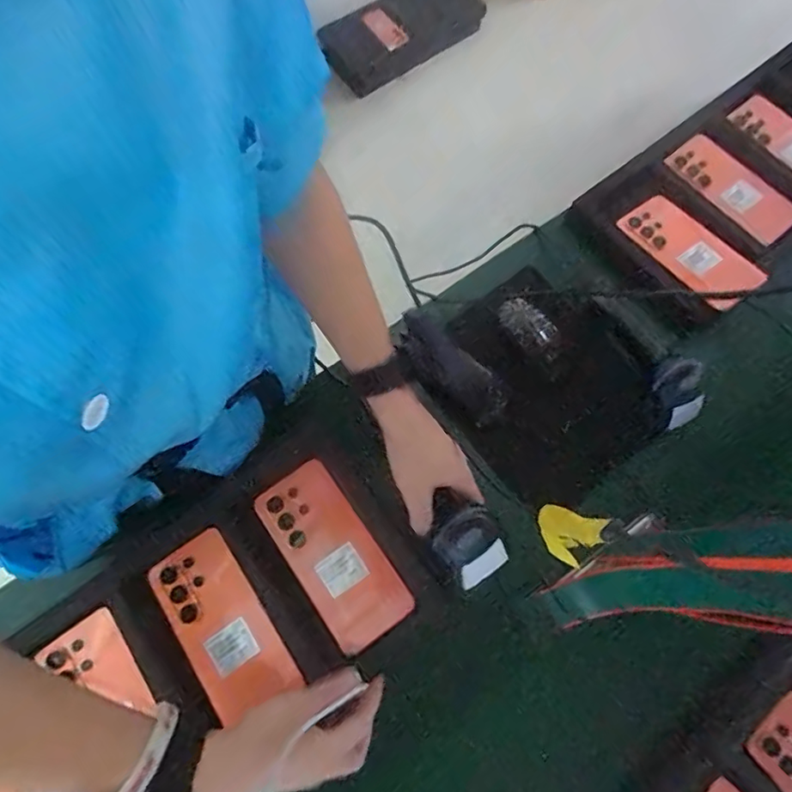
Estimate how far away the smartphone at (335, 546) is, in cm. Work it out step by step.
Edge pixels: (278, 481), (383, 635)
Actual size parallel to the image plane ≈ 17.5 cm
Size in pixels = √((383 − 278)² + (635 − 481)²) = 186 px
Focal length ≈ 530 px
Distance from the camera = focal length × actual size ÷ size in pixels = 530 × 17.5 ÷ 186 = 49.9 cm
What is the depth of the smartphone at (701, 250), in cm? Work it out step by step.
Edge pixels: (637, 206), (749, 290)
Actual size parallel to the image plane ≈ 16.9 cm
Size in pixels = √((749 − 637)² + (290 − 206)²) = 140 px
Distance from the camera = focal length × actual size ÷ size in pixels = 530 × 16.9 ÷ 140 = 64.0 cm
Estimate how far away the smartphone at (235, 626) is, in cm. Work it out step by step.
Edge pixels: (177, 549), (263, 701)
Actual size parallel to the image plane ≈ 15.9 cm
Size in pixels = √((263 − 177)² + (701 − 549)²) = 175 px
Distance from the camera = focal length × actual size ÷ size in pixels = 530 × 15.9 ÷ 175 = 48.2 cm
